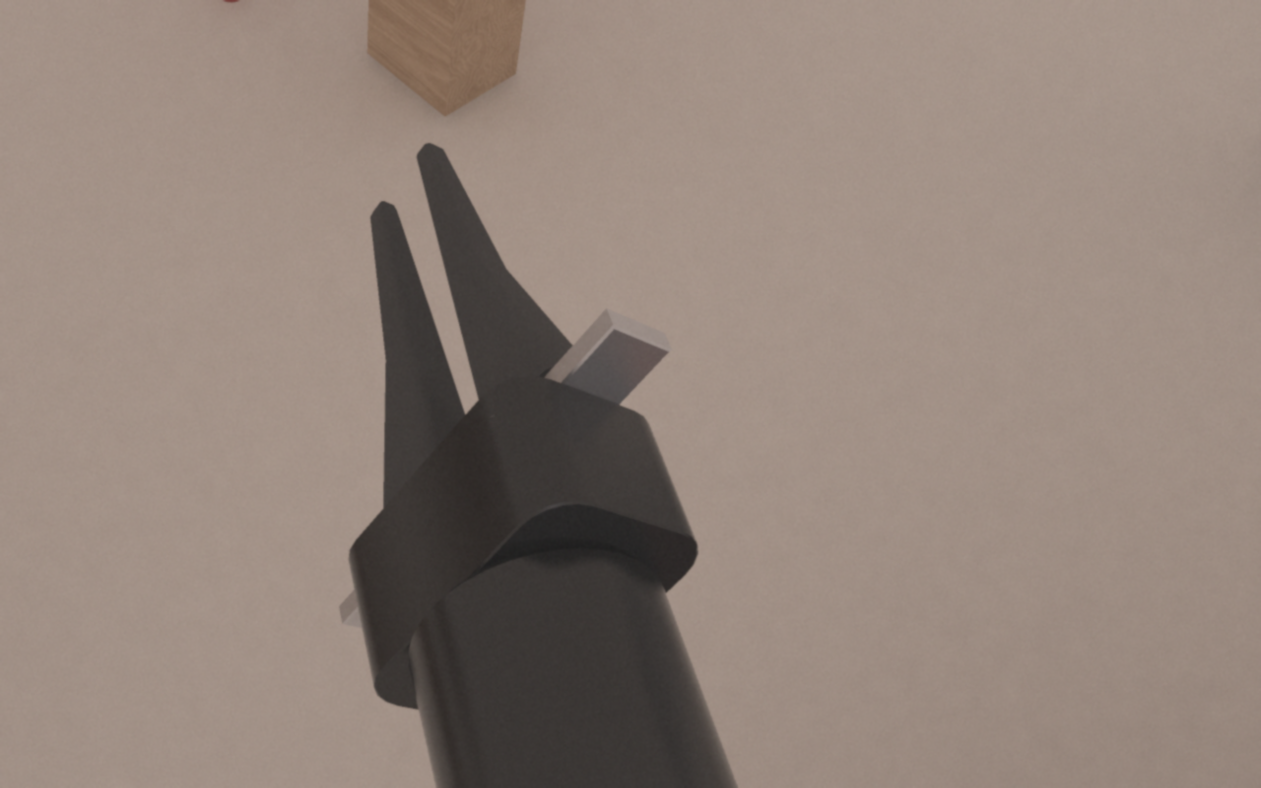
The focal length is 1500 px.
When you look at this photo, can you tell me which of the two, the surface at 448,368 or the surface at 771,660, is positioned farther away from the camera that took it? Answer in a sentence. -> Between the surface at 448,368 and the surface at 771,660, the greater distance from the camera belongs to the surface at 771,660.
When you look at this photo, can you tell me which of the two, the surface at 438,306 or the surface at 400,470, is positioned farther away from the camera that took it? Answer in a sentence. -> Between the surface at 438,306 and the surface at 400,470, the greater distance from the camera belongs to the surface at 438,306.
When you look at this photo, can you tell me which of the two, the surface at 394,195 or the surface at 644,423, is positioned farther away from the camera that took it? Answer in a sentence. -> Between the surface at 394,195 and the surface at 644,423, the greater distance from the camera belongs to the surface at 394,195.
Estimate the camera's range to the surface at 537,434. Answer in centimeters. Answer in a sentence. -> The surface at 537,434 sits 29.2 centimeters from the camera.
